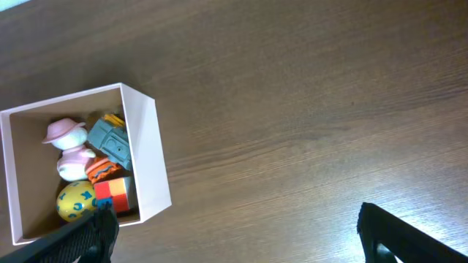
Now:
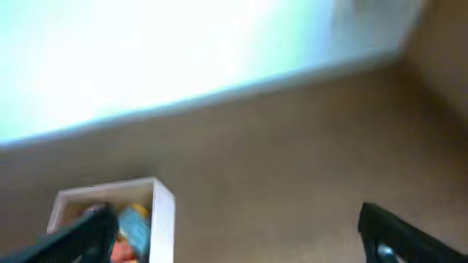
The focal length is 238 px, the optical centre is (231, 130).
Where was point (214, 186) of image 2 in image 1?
[201, 87]
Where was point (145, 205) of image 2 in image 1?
[119, 115]
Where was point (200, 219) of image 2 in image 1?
[188, 125]
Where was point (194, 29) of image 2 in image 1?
out of view
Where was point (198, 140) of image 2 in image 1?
[175, 27]
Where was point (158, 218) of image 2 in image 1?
[137, 130]
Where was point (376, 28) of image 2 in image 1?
out of view
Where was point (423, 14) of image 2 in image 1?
out of view
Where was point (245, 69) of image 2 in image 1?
out of view
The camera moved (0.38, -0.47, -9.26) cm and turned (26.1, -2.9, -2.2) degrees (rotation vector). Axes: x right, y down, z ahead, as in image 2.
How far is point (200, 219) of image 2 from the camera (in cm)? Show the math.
Same point in image 1: (188, 125)
Lens distortion: small
Without the rotation = (188, 125) rotated by (-26.1, 2.9, 2.2) degrees = (195, 238)
Disparity in y = 238 - 219 = 19 px
Pixels from centre = 238 - 130 = 108 px
Depth = (focal length * move down - pixels from centre * move ahead) / disparity = (238 * (-0.47) - 108 * (-9.26)) / 19 = (-111.86 - (-1000.08)) / 19 = 888.22 / 19 = 46.7 cm
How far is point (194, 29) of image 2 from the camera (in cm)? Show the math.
Same point in image 1: out of view, so can't triangulate
Depth by eye: about 48.2 cm
